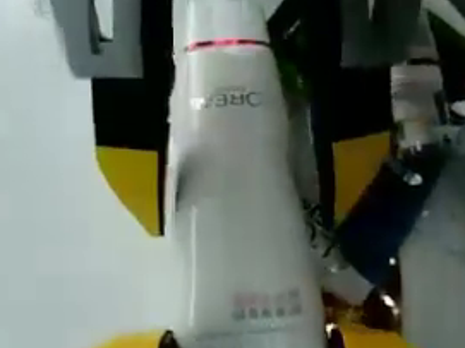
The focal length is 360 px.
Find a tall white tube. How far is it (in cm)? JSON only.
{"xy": [253, 340], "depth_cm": 11.1}
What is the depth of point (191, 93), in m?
0.146
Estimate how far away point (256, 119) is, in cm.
14.2
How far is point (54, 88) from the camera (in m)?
0.198
